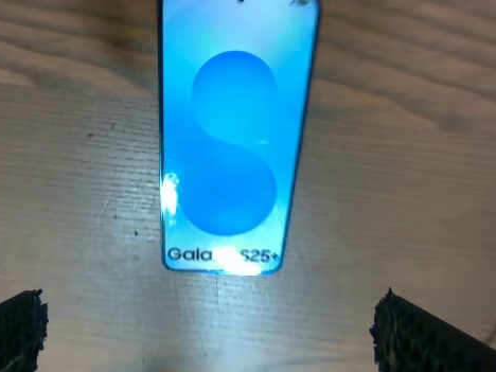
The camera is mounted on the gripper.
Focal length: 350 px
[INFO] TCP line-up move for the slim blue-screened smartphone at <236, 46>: right by 1.2 cm / up by 6.2 cm
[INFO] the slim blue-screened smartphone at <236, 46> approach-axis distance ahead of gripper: 10.7 cm
